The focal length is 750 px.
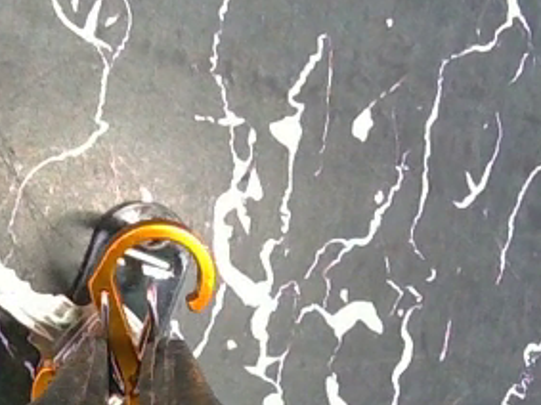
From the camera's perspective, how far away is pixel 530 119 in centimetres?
21.6

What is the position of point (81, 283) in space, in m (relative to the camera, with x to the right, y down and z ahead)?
(-0.040, 0.017, 0.156)

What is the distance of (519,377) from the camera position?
0.220 meters

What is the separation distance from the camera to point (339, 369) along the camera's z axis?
19.1 cm

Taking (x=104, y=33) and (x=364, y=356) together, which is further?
(x=364, y=356)

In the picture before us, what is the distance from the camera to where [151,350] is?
14.0 centimetres

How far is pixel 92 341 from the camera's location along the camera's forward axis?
13.3 cm

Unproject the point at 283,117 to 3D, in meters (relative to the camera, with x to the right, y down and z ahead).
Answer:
(0.003, -0.020, 0.180)

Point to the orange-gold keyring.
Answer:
(153, 274)

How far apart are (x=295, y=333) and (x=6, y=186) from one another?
7.8 cm

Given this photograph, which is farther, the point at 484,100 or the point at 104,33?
the point at 484,100

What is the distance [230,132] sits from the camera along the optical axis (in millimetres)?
174

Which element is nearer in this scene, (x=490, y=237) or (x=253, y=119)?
(x=253, y=119)

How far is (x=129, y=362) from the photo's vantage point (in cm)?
14.3

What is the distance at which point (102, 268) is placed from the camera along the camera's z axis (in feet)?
0.468

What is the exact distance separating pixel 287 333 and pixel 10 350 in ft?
0.219

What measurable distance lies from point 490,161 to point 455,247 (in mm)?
25

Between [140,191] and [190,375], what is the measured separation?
59mm
